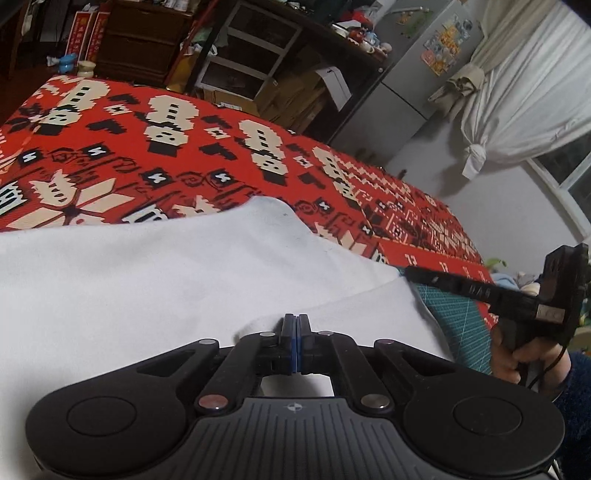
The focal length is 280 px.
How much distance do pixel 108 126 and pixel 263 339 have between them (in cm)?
26.4

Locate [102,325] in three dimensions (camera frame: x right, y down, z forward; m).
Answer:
(-0.101, 0.036, 0.115)

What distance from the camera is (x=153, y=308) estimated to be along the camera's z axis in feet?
0.450

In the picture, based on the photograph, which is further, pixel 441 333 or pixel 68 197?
pixel 441 333

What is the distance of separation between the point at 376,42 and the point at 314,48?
38.0 centimetres

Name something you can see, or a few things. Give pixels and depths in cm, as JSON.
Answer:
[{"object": "white cloth garment", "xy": [155, 281], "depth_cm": 14.5}, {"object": "red patterned table cover", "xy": [185, 148], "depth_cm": 25.3}]

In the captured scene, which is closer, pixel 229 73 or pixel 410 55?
pixel 410 55

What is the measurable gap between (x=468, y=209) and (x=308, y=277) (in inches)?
62.67

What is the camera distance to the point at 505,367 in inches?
7.79

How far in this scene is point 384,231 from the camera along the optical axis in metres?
0.383

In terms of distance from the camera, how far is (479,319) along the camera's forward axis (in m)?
0.407

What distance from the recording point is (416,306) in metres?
0.282

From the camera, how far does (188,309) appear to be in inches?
5.84

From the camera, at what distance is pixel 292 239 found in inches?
8.67

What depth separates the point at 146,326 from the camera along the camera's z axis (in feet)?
0.426

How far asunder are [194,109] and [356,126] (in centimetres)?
149.9

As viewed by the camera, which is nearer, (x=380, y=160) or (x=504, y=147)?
(x=504, y=147)

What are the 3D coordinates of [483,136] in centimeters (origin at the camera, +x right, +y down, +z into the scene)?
(107.8, -69.6, 119.4)
